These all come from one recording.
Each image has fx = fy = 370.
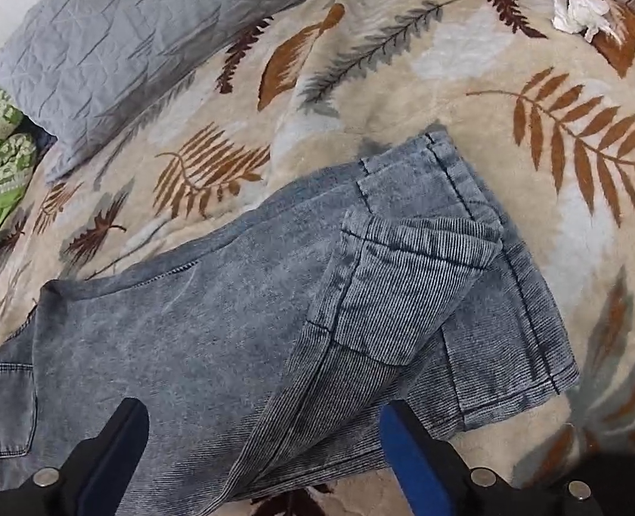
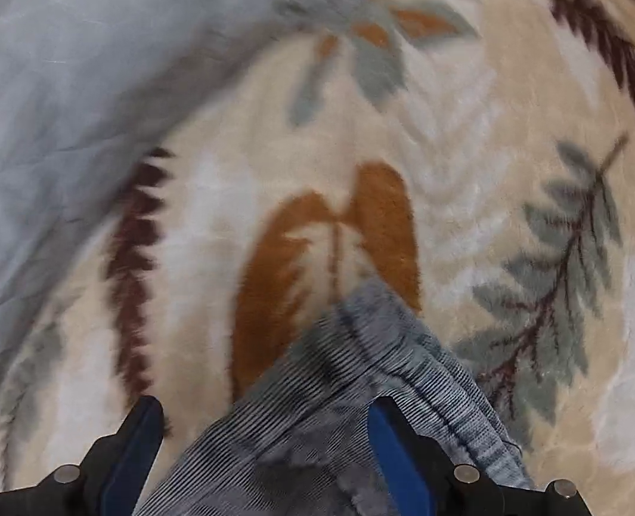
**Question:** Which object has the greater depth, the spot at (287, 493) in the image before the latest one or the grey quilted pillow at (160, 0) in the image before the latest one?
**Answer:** grey quilted pillow at (160, 0) in the image before the latest one

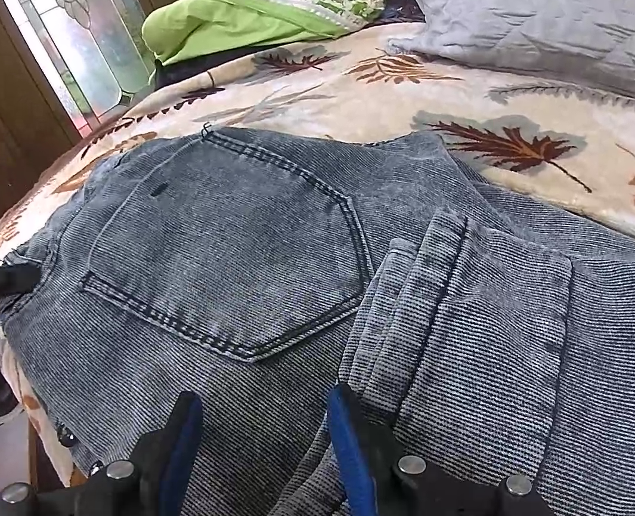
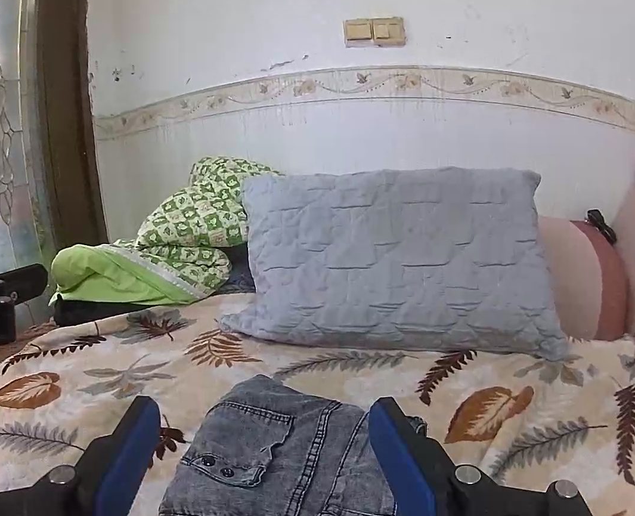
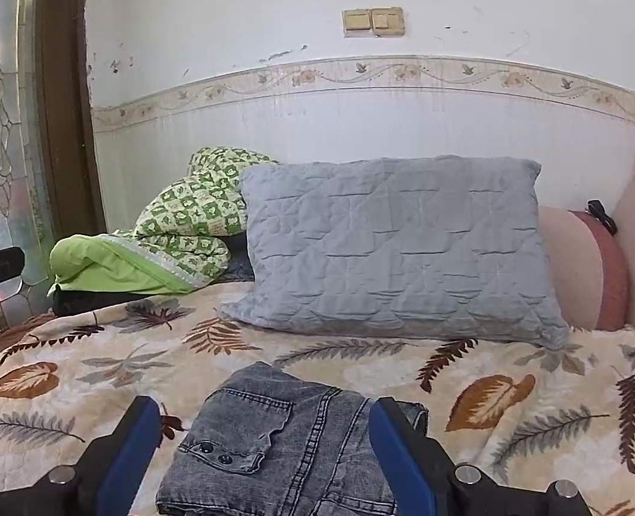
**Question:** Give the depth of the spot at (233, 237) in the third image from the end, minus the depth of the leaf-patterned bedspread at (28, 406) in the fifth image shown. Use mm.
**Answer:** -220

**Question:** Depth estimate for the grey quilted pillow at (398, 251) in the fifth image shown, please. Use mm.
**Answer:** 642

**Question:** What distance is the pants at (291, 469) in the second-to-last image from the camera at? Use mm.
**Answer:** 323

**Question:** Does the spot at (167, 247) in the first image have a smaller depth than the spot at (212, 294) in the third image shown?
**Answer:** No

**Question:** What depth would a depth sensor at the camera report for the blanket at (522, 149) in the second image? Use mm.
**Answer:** 158

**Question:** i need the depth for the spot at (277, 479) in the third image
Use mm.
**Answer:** 101

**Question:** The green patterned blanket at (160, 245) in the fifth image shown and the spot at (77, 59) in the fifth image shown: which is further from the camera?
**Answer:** spot at (77, 59) in the fifth image shown

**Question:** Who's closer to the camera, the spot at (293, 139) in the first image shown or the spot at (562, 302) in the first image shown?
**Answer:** spot at (562, 302) in the first image shown

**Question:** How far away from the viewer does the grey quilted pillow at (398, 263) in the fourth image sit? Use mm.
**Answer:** 647

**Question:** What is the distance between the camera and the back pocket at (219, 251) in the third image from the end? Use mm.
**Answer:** 163

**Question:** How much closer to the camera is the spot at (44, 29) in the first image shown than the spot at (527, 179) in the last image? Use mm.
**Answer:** 243

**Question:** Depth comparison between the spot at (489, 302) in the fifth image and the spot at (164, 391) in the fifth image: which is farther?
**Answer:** spot at (489, 302) in the fifth image

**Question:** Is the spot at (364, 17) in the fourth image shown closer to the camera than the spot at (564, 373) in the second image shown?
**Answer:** No

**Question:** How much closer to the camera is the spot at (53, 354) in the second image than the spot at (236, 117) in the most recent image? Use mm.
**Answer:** 871

